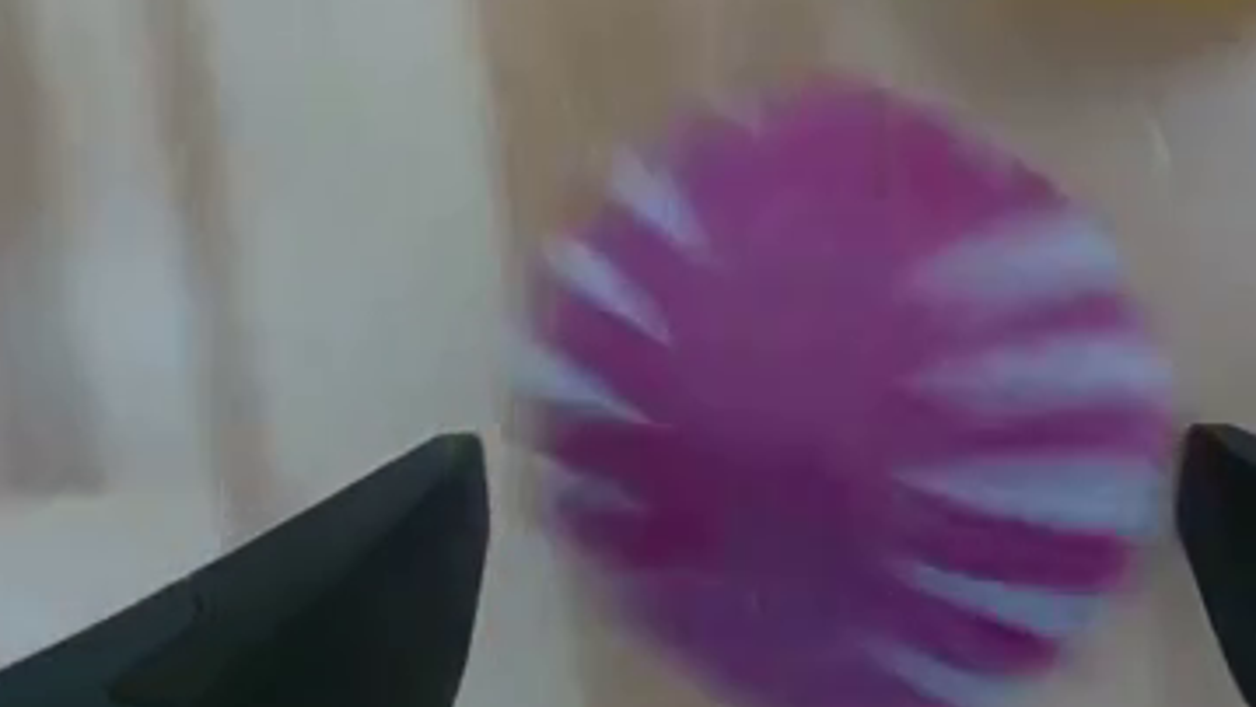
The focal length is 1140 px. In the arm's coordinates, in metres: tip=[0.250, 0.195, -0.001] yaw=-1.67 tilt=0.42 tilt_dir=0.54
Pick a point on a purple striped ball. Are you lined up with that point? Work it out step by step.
Purple striped ball: at (844, 372)
Spot straight below the gripper: (838, 468)
Gap right in the image ≈ 0.004 m
Gap up in the image ≈ 0.011 m
Image right, in the arm's axes = (cos(yaw), sin(yaw)) = (cos(-1.67), sin(-1.67)) = (-0.099, -0.995)
Image up, in the arm's axes = (-sin(yaw), cos(yaw)) = (0.995, -0.099)
Move = gap right × image right + gap up × image up = 0.004 × (-0.099, -0.995) + 0.011 × (0.995, -0.099) = (0.011, -0.005) m
Target = tip + move = (0.250, 0.195) + (0.011, -0.005) = (0.261, 0.190) m
Distance to move = √(0.011² + (-0.005)²) = 0.012 m
Lined up (within 0.02 m)? 0.012 < 0.02, so yes
